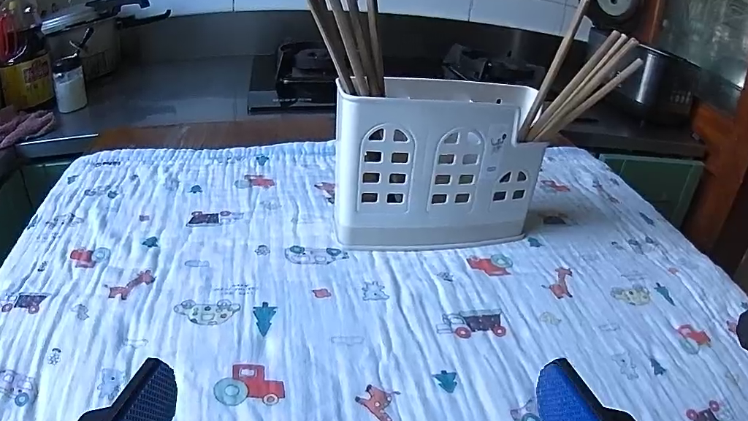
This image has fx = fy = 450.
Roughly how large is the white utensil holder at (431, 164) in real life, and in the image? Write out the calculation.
Physical span ≈ 15.5 cm
Opposite edges: (439, 248), (441, 80)
Span in pixels = sqrt((441 - 439)^2 + (248 - 80)^2) = 168 px
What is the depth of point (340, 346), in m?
0.307
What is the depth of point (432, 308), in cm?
34.2
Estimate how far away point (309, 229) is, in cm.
42.6
